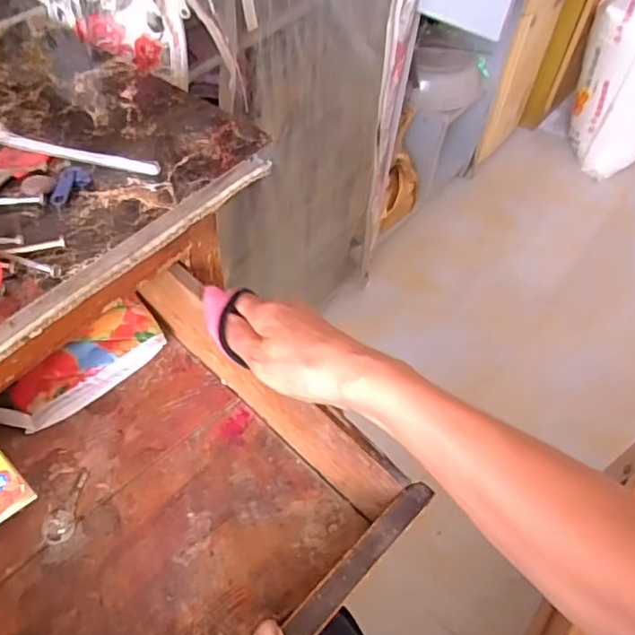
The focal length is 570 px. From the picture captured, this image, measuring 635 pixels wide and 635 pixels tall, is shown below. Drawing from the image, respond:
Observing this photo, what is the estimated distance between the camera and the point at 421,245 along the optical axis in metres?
1.451

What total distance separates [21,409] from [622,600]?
0.421m

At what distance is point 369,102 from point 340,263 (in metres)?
0.358

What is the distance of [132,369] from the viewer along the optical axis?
48.2 centimetres

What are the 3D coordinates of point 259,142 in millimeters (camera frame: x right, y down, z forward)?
(-39, -116, 391)

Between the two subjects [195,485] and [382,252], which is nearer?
[195,485]

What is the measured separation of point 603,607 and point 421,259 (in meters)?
1.211

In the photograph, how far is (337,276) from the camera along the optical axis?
123.7 cm

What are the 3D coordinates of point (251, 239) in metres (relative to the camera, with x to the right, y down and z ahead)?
(-0.100, -0.116, 0.877)

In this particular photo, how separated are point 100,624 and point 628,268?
4.665ft

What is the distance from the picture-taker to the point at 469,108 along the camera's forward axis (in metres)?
1.403

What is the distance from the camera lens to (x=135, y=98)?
418mm

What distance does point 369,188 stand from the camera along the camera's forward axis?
114.5cm

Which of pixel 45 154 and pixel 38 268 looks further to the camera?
pixel 45 154

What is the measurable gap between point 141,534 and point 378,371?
0.222 meters

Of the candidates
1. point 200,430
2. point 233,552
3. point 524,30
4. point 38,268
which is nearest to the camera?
point 38,268

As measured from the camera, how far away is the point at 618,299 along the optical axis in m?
1.417

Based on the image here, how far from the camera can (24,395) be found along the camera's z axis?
0.449 metres

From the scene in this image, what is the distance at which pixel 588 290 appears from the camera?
146.2cm

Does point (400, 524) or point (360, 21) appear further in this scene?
point (360, 21)

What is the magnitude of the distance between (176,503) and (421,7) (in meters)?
0.852

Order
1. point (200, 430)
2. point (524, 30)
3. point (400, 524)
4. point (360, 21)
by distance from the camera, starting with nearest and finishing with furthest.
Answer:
point (400, 524)
point (200, 430)
point (360, 21)
point (524, 30)

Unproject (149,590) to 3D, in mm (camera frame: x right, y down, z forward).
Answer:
(-120, 195, 397)
